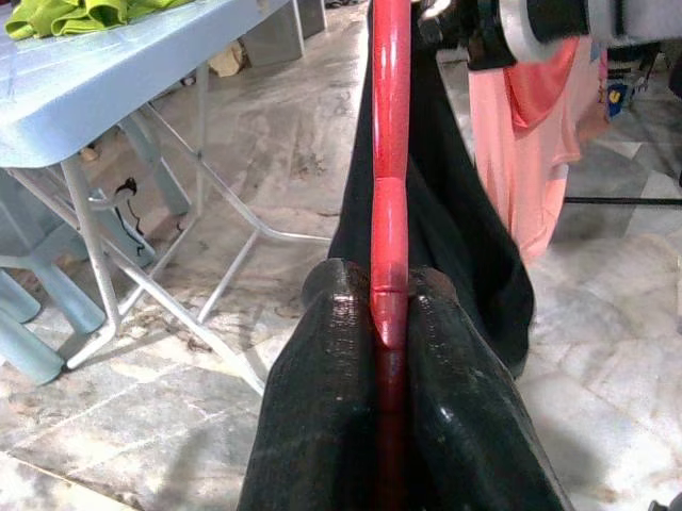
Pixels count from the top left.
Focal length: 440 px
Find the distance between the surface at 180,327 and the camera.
about 1127 mm

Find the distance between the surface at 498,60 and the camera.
about 238 mm

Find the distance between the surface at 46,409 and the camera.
about 1013 mm

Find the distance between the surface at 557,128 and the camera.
about 702 mm

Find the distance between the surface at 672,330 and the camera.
about 910 mm

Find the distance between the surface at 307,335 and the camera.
about 67 mm

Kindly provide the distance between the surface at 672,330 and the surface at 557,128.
about 553 mm

